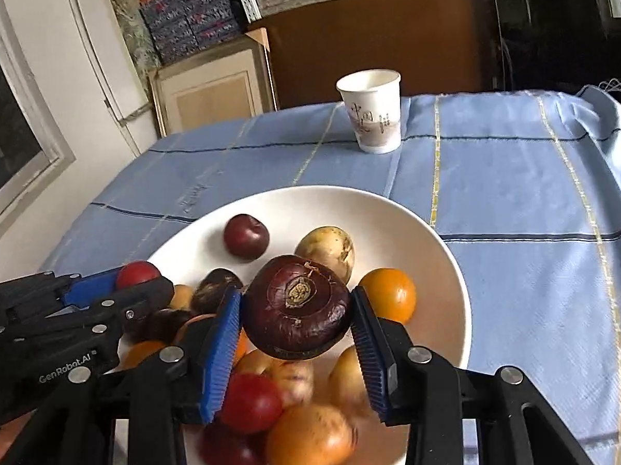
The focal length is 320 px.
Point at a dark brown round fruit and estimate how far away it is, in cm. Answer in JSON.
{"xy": [293, 308], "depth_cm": 10.9}
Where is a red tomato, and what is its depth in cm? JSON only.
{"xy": [253, 406], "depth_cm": 12.0}
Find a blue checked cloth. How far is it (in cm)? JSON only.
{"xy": [569, 257], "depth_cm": 18.0}
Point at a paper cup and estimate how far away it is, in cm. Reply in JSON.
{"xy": [371, 91], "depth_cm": 30.9}
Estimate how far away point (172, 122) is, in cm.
141.6
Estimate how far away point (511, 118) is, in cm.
33.6
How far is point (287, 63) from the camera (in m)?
1.156
